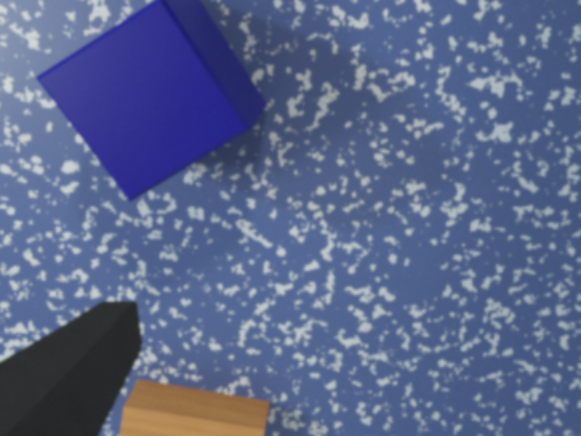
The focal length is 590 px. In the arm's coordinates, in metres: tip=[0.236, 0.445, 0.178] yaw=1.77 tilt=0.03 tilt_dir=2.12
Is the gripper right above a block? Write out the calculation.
Block: at (194, 423)
Spot straight below the gripper: (368, 152)
Error right in the image ≈ -0.081 m
Error up in the image ≈ -0.120 m
Image right, in the arm's axes = (cos(yaw), sin(yaw)) = (cos(1.77), sin(1.77)) = (-0.198, 0.980)
Image up, in the arm's axes = (-sin(yaw), cos(yaw)) = (-0.980, -0.198)
Move = error right · image right + error up · image up = -0.081 · (-0.198, 0.980) + (-0.120) · (-0.980, -0.198) = (0.134, -0.056) m
Target = tip + move = (0.236, 0.445) + (0.134, -0.056) = (0.370, 0.389) m
Distance to move = √(0.134² + (-0.056)²) = 0.145 m
Lined up (within 0.02 m)? 0.145 ≥ 0.02, so no
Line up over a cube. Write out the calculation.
Cube: at (156, 93)
Spot straight below the gripper: (368, 152)
Error right in the image ≈ -0.073 m
Error up in the image ≈ 0.034 m
Image right, in the arm's axes = (cos(yaw), sin(yaw)) = (cos(1.77), sin(1.77)) = (-0.198, 0.980)
Image up, in the arm's axes = (-sin(yaw), cos(yaw)) = (-0.980, -0.198)
Move = error right · image right + error up · image up = -0.073 · (-0.198, 0.980) + 0.034 · (-0.980, -0.198) = (-0.019, -0.078) m
Target = tip + move = (0.236, 0.445) + (-0.019, -0.078) = (0.217, 0.367) m
Distance to move = √((-0.019)² + (-0.078)²) = 0.080 m
Lined up before moving (within 0.02 m)? 0.080 ≥ 0.02, so no
